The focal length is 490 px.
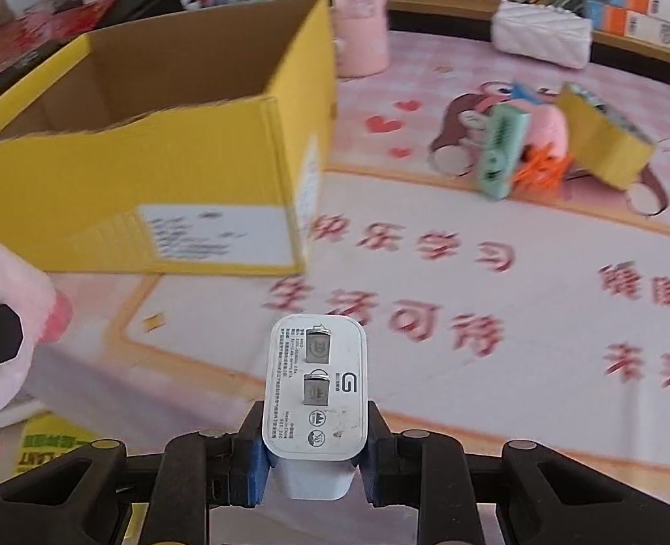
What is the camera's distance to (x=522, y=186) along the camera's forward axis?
1.042 feet

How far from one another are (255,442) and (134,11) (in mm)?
806

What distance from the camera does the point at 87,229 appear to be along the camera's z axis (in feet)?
0.891

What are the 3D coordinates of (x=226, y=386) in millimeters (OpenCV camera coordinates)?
(-54, 57, 237)

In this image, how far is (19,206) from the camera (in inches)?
10.12

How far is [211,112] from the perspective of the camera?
216 millimetres

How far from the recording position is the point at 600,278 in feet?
0.887

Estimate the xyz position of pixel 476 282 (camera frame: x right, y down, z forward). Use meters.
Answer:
(0.082, 0.005, 0.275)

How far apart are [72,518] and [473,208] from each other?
309mm

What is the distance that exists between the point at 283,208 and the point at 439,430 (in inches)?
5.33

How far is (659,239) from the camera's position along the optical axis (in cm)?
29.2

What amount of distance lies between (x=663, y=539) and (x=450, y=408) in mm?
172

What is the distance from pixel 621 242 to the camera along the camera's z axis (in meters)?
0.292

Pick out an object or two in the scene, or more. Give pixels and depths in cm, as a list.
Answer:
- white quilted pouch [544,34]: 47.9 cm
- yellow tape roll [606,144]: 29.9 cm
- box [159,150]: 23.2 cm
- white charger plug [317,398]: 11.3 cm
- pink canister [351,3]: 43.4 cm
- green clip [501,150]: 30.5 cm

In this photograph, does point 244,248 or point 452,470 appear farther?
point 244,248

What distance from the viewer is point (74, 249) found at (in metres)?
0.285

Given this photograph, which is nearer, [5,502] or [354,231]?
[5,502]

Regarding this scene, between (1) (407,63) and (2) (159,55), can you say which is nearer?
(2) (159,55)
